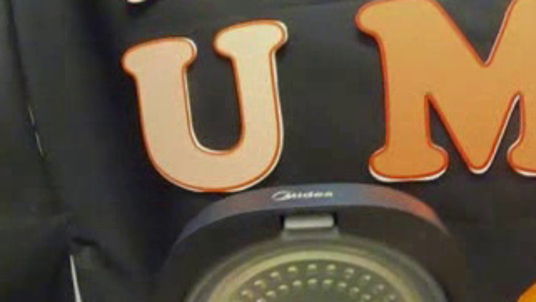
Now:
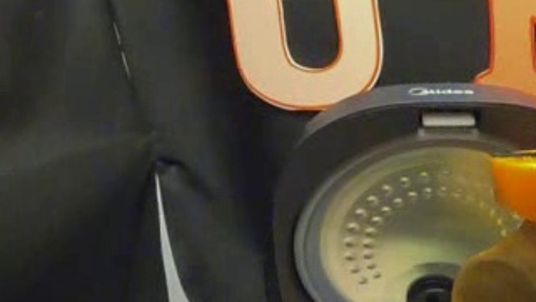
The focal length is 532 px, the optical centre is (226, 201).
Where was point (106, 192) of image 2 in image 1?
[20, 272]
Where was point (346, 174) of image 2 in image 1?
[221, 271]
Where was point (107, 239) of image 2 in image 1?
out of view
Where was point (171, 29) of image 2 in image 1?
[83, 110]
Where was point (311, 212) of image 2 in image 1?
out of view
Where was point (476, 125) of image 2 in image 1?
[335, 226]
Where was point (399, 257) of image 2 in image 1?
out of view
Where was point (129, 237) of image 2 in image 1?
out of view
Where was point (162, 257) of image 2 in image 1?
out of view
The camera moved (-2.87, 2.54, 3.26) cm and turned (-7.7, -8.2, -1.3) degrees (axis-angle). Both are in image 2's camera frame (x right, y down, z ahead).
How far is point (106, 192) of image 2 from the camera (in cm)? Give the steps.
Same point in image 1: (20, 272)
Lens distortion: too large to triangulate
Estimated depth ≈ 96.7 cm
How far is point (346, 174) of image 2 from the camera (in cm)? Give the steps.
Same point in image 1: (221, 271)
Lens distortion: too large to triangulate
Estimated depth ≈ 32.5 cm
